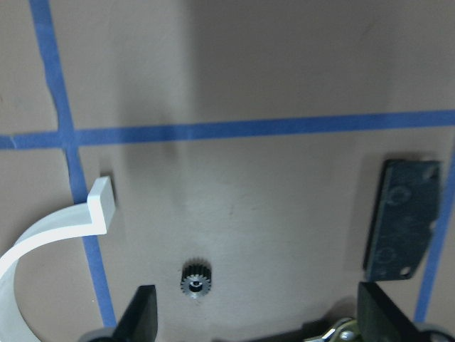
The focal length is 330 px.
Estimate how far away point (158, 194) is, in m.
0.211
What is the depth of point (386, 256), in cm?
22.7
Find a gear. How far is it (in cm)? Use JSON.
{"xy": [196, 276], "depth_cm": 22.3}
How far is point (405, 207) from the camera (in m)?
0.214
